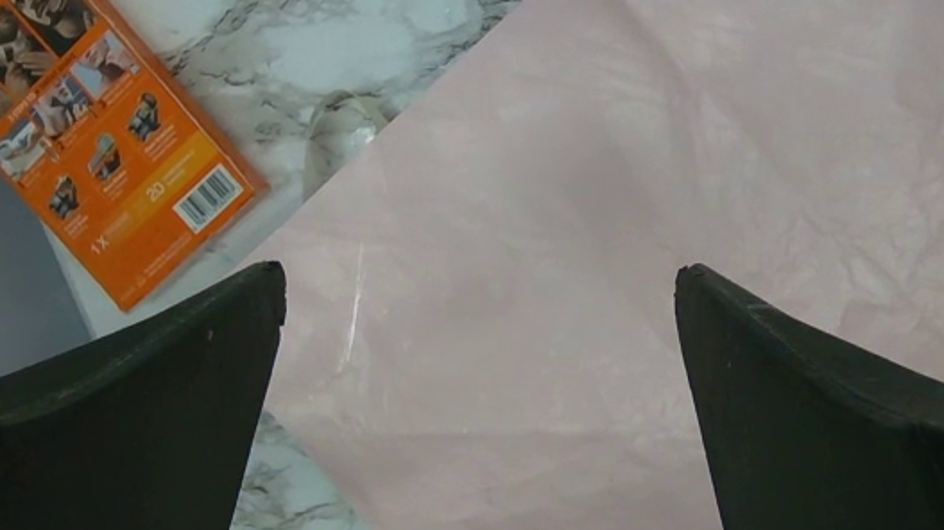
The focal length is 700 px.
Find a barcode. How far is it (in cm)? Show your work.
Pixel: (212, 196)
Edge pixels: (184, 220), (232, 177)
Span in the image = sqrt((232 - 184)^2 + (220 - 177)^2) = 64 px
Real span: about 3.4 cm
Depth = focal length * real span / span in the image = 700 * 3.4 / 64 = 37.2 cm
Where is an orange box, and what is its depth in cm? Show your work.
Pixel: (42, 70)
Edge pixels: (9, 179), (152, 54)
Span in the image = sqrt((152 - 9)^2 + (179 - 54)^2) = 190 px
Real span: about 10.1 cm
Depth = focal length * real span / span in the image = 700 * 10.1 / 190 = 37.2 cm
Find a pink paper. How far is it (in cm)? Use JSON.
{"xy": [798, 79], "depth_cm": 34.7}
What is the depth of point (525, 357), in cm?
36.9
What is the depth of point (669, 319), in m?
0.37
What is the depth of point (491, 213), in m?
0.36
